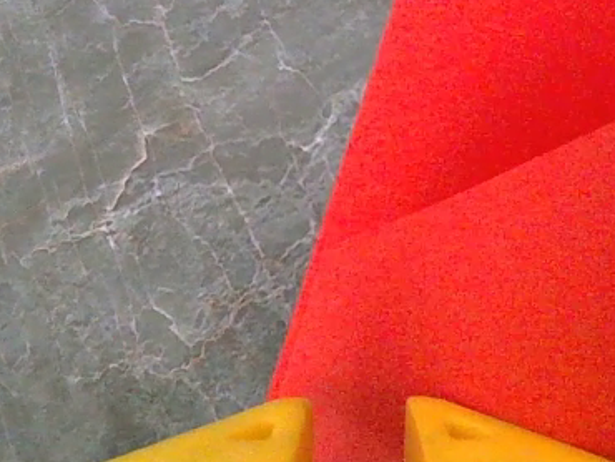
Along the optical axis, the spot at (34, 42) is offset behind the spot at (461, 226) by 2.3 inches.
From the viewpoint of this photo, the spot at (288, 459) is 2.9 inches away.
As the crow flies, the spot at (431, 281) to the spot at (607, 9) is 1.7 inches.
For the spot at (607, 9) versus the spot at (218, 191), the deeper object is the spot at (218, 191).
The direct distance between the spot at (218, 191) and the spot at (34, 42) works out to 2.5 inches.
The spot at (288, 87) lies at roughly 4.2 inches from the camera.
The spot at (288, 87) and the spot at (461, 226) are 1.5 inches apart.
